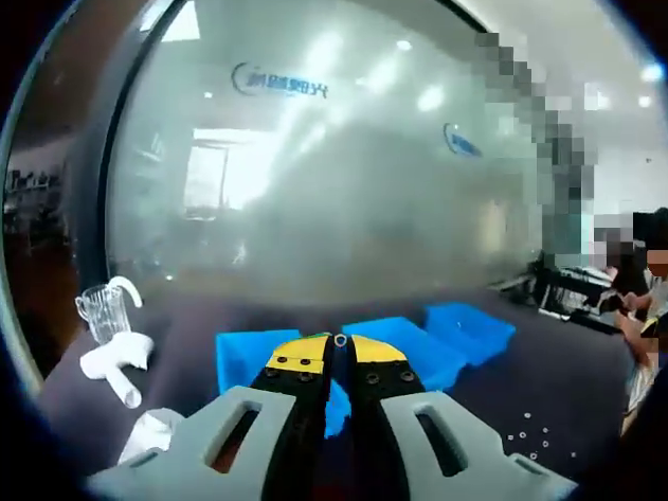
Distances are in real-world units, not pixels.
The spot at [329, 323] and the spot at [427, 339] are 216 millimeters apart.
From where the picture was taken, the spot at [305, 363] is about 82 millimeters away.
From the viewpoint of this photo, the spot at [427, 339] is 321 millimeters away.
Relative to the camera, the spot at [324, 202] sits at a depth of 520 millimeters.
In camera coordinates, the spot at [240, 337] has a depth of 272 millimeters.
